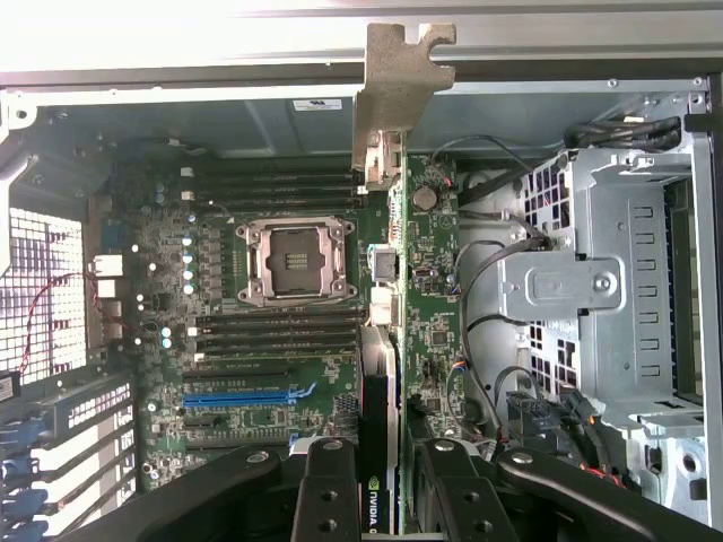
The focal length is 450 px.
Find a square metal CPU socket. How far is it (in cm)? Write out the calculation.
Position in the image: (295, 254)
Opposite edges: (247, 263), (345, 260)
Size in the image = √((345 − 247)² + (263 − 260)²) = 98 px
Physical size ≈ 8.3 cm
Depth = focal length × physical size / size in the image = 450 × 8.3 / 98 = 38.1 cm
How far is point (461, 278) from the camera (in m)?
0.40
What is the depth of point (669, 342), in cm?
31.4
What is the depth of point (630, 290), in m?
0.32
